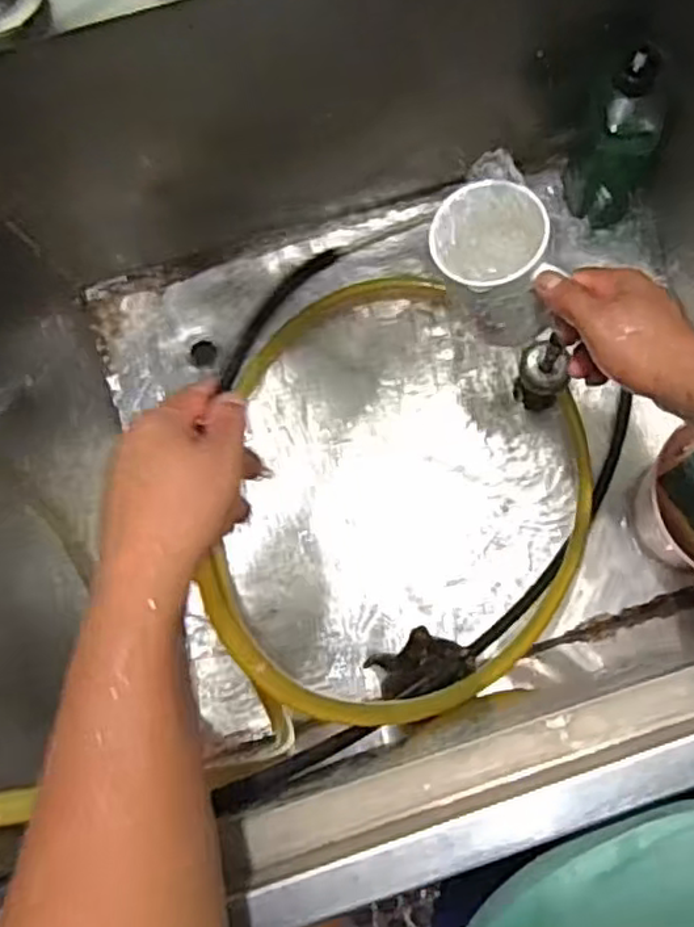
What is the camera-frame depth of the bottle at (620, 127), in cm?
78.9
